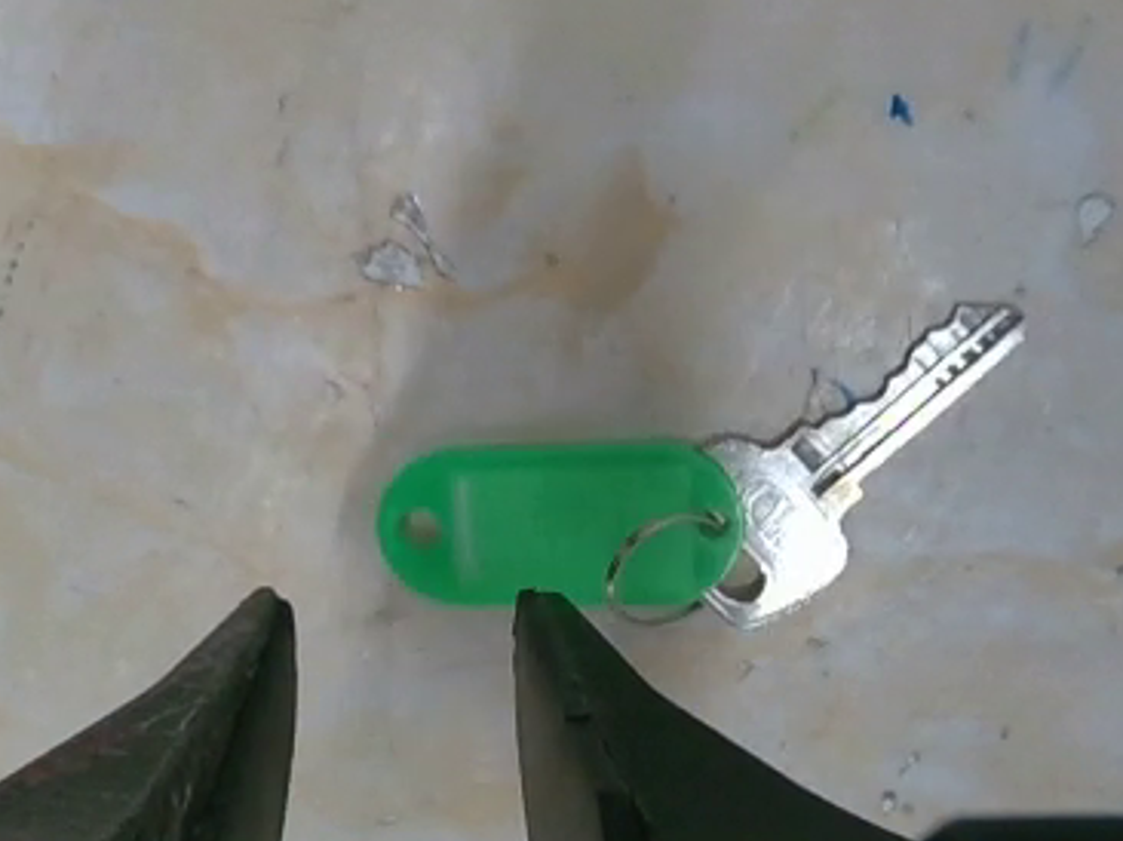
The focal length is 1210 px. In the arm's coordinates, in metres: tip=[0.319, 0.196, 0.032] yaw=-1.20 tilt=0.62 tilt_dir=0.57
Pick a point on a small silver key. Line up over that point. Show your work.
Small silver key: pixel (799, 483)
Going straight down, the gripper lands at: (428, 568)
Error right in the picture: about 0.049 m
Error up in the picture: about 0.014 m
Picture right, in the arm's axes = (cos(yaw), sin(yaw)) = (cos(-1.20), sin(-1.20)) = (0.362, -0.932)
Picture up, in the arm's axes = (-sin(yaw), cos(yaw)) = (0.932, 0.362)
Move = error right * picture right + error up * picture up = 0.049 * (0.362, -0.932) + 0.014 * (0.932, 0.362) = (0.031, -0.041) m
New position = tip + move = (0.319, 0.196) + (0.031, -0.041) = (0.350, 0.155) m
Distance to move = sqrt(0.031^2 + (-0.041)^2) = 0.051 m
Already lined up (within 0.02 m)? 0.051 >= 0.02, so no
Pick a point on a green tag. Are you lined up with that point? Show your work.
Green tag: pixel (480, 529)
Going straight down, the gripper lands at: (428, 568)
Error right in the picture: about 0.007 m
Error up in the picture: about 0.007 m
Picture right, in the arm's axes = (cos(yaw), sin(yaw)) = (cos(-1.20), sin(-1.20)) = (0.362, -0.932)
Picture up, in the arm's axes = (-sin(yaw), cos(yaw)) = (0.932, 0.362)
Move = error right * picture right + error up * picture up = 0.007 * (0.362, -0.932) + 0.007 * (0.932, 0.362) = (0.009, -0.004) m
New position = tip + move = (0.319, 0.196) + (0.009, -0.004) = (0.328, 0.192) m
Distance to move = sqrt(0.009^2 + (-0.004)^2) = 0.010 m
Lined up (within 0.02 m)? 0.010 < 0.02, so yes
